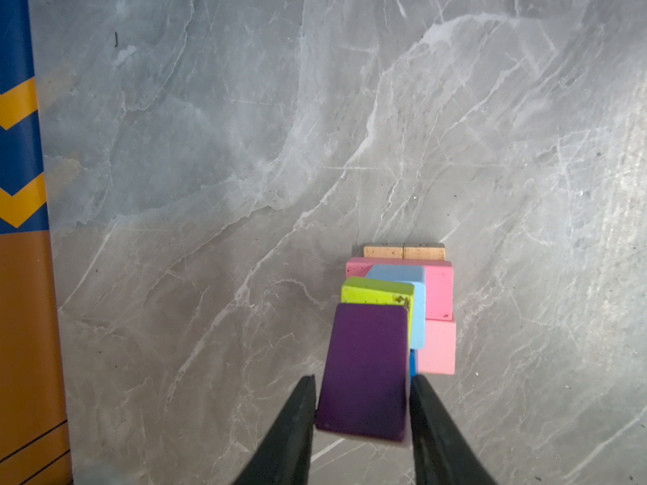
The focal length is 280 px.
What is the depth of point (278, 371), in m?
0.215
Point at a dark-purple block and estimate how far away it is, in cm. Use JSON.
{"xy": [363, 385], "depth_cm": 9.1}
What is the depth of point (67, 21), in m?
0.221
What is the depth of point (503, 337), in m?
0.175
